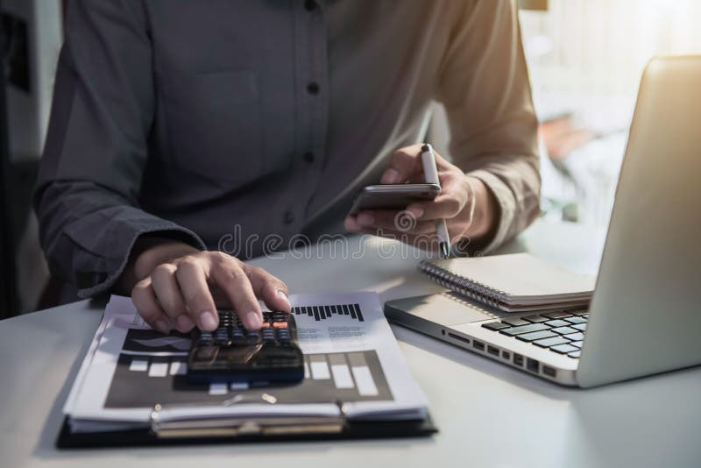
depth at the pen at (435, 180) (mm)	1073
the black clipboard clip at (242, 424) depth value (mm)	730
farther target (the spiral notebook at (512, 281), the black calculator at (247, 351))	spiral notebook
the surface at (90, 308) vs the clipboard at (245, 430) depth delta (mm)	246
